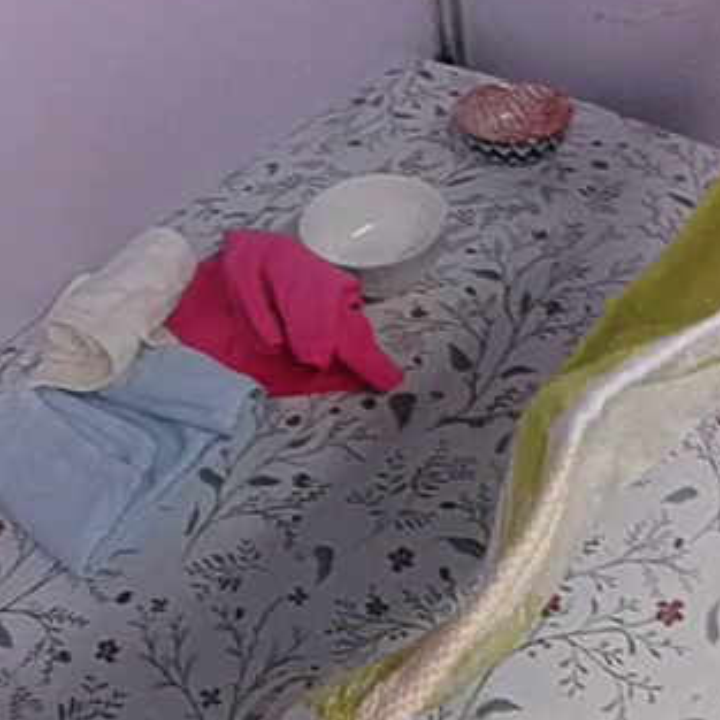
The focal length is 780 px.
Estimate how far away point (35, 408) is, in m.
0.574
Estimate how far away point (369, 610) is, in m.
0.462
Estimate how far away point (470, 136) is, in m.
0.693
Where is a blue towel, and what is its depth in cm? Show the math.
Location: (77, 465)
Edge pixels: (10, 515), (195, 352)
Apparent span = sqrt((195 - 10)**2 + (515 - 352)**2) = 247 px
Real span ~ 18.2 cm
Depth = focal length * real span / apparent span = 780 * 18.2 / 247 = 57.5 cm
